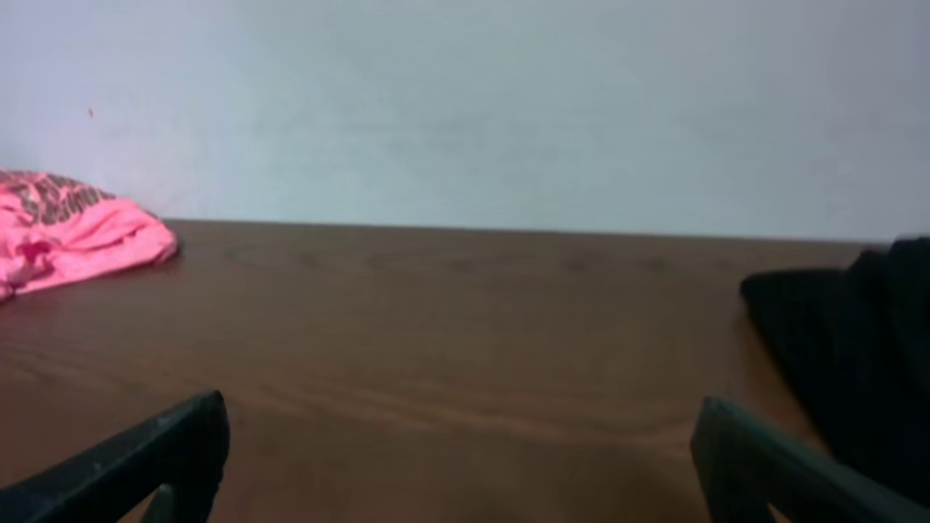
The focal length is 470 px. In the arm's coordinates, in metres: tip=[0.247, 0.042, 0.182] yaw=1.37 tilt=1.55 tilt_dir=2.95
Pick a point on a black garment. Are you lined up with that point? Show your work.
Black garment: at (840, 320)
Going straight down, the gripper lands: below the picture
Gap right in the picture ≈ 0.251 m
Gap up in the picture ≈ 0.207 m
Picture right, in the arm's axes = (cos(yaw), sin(yaw)) = (cos(1.37), sin(1.37)) = (0.199, 0.980)
Picture up, in the arm's axes = (-sin(yaw), cos(yaw)) = (-0.980, 0.199)
Move = gap right · picture right + gap up · picture up = 0.251 · (0.199, 0.980) + 0.207 · (-0.980, 0.199) = (-0.153, 0.287) m
Goal = tip + move = (0.247, 0.042) + (-0.153, 0.287) = (0.094, 0.329) m
Distance to move = √((-0.153)² + 0.287²) = 0.325 m
Lined up (within 0.02 m)? 0.325 ≥ 0.02, so no
